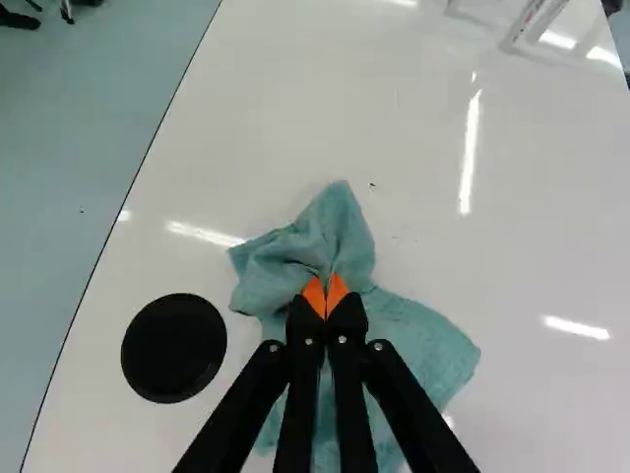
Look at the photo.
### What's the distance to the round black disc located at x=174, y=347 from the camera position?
0.203 m.

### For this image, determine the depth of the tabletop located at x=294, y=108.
0.277 m.

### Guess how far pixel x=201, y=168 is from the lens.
0.252 m.

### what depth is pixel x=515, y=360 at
0.215 m.

